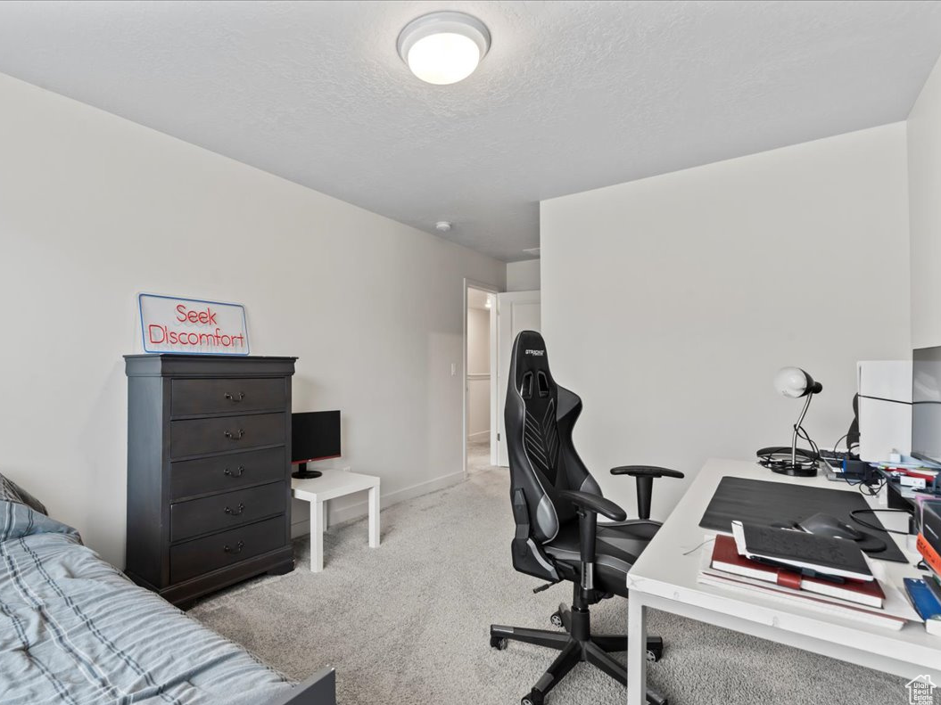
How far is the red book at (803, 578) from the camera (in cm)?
107.3
